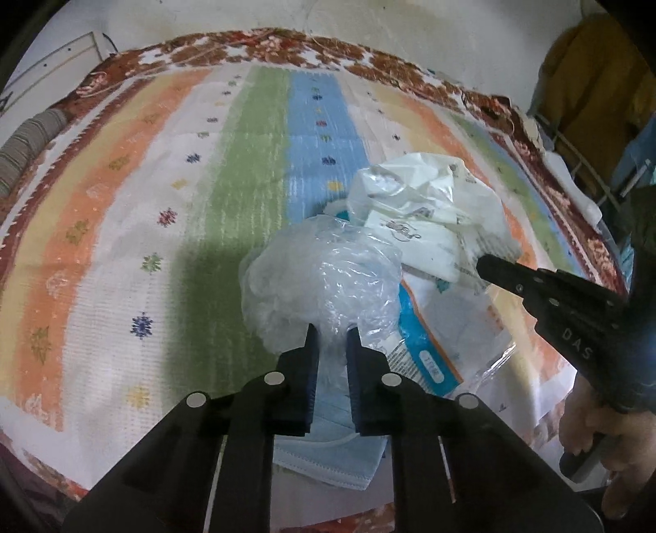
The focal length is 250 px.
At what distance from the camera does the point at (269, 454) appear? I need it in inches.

2.0 in

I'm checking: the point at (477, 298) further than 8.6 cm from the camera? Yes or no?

Yes

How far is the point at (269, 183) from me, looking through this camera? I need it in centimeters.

27.9 cm

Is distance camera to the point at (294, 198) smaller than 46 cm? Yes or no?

Yes

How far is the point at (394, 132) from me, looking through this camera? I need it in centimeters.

42.8 cm

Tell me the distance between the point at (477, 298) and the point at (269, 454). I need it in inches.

8.3 in

